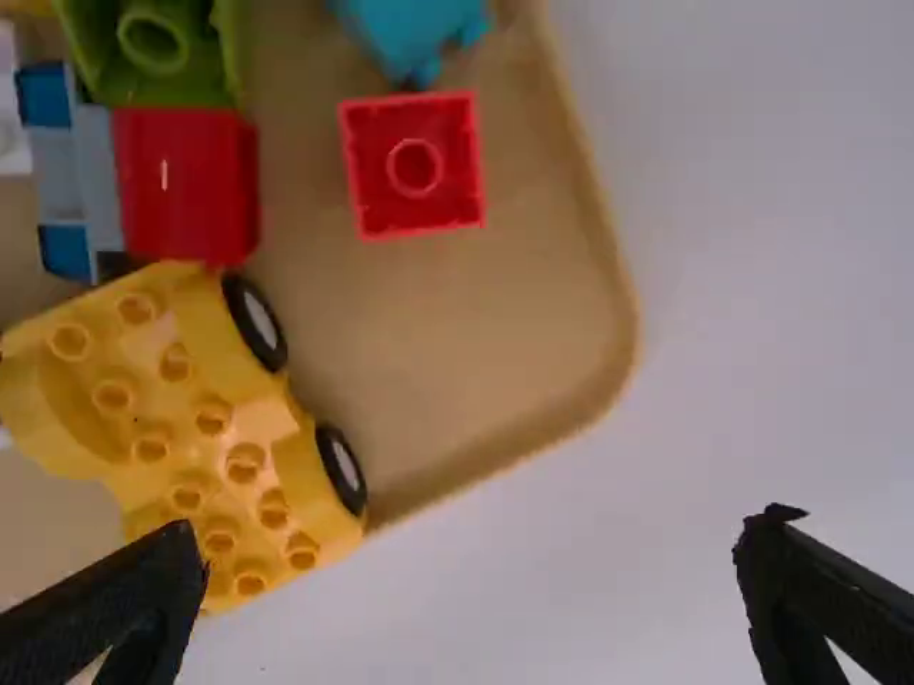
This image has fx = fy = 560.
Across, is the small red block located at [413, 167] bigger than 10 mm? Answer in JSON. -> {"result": true}
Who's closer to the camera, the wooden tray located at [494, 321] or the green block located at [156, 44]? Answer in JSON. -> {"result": "green block"}
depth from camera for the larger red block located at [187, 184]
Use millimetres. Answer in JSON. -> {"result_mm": 122}
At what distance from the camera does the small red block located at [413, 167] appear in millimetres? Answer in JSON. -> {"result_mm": 134}
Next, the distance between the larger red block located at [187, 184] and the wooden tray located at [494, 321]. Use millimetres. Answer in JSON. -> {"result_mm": 90}
